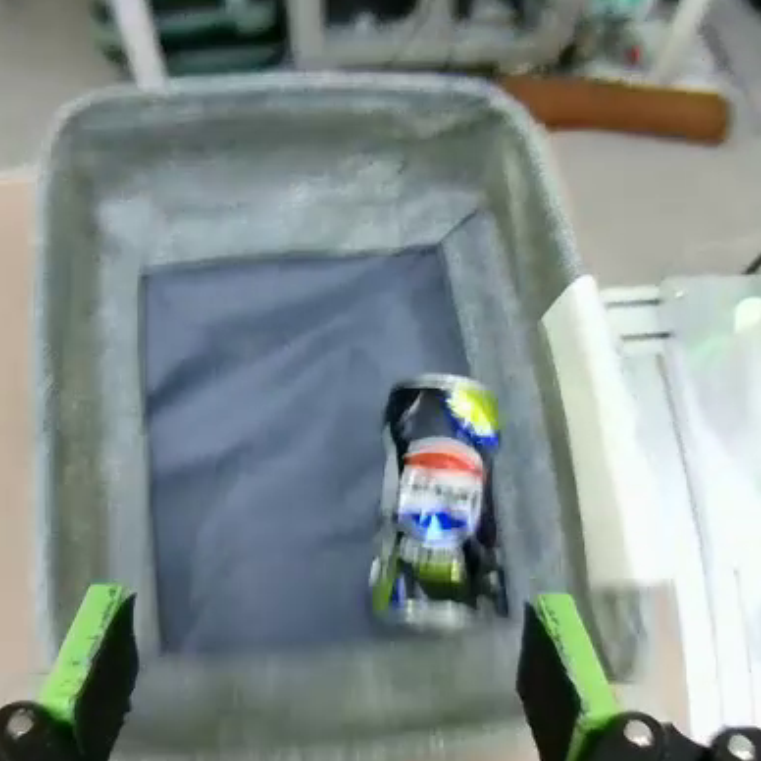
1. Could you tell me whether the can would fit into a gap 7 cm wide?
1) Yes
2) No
1
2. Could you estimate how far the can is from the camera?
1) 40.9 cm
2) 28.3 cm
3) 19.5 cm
2
